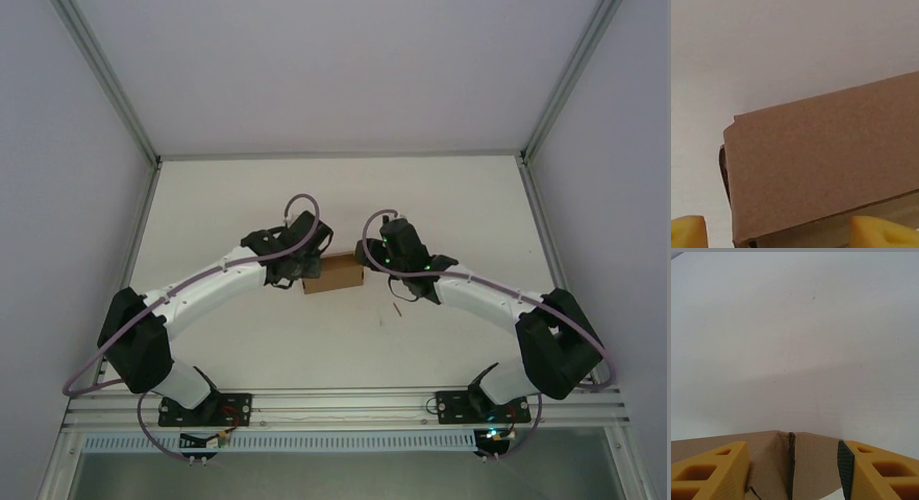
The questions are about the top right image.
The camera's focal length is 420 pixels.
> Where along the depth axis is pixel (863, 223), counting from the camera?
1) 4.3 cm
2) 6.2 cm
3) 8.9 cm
3)
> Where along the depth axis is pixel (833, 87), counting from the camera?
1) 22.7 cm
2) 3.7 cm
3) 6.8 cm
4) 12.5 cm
1)
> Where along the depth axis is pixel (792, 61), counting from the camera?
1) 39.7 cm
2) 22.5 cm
2)
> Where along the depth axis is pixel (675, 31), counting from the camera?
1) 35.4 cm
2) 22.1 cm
2)
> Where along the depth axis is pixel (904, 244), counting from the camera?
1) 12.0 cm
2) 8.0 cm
2)
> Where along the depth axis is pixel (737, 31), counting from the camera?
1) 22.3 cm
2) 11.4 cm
1)
